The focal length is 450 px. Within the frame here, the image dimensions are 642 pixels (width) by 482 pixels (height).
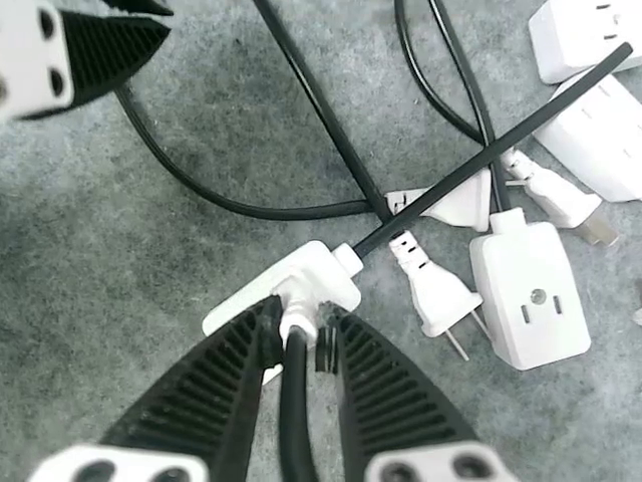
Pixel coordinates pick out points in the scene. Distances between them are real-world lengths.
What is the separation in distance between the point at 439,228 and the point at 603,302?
76 mm

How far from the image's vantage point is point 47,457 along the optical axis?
0.16 meters

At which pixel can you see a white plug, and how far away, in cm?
[298,313], 12.1 cm

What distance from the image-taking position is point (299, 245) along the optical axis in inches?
6.77

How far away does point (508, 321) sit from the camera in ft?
0.54

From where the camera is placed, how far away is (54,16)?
3.14 inches

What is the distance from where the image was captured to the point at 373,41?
0.595 ft

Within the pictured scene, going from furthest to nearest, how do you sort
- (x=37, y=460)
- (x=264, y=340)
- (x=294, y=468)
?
(x=37, y=460), (x=264, y=340), (x=294, y=468)

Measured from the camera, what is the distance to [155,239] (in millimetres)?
165

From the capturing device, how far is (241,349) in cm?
10.3

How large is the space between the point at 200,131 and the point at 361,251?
0.07 metres

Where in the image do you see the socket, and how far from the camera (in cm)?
(529, 286), 16.5 cm

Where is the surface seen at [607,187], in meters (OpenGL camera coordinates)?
(0.111, 0.022, -0.183)

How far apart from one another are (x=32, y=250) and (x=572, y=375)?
210 millimetres

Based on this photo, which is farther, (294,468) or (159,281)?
(159,281)

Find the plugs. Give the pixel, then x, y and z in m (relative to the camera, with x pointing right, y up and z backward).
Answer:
(437, 292), at (0.040, -0.019, -0.169)

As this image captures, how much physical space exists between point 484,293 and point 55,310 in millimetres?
157

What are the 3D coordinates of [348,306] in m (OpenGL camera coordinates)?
(0.006, -0.022, -0.153)

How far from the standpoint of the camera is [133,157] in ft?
0.54
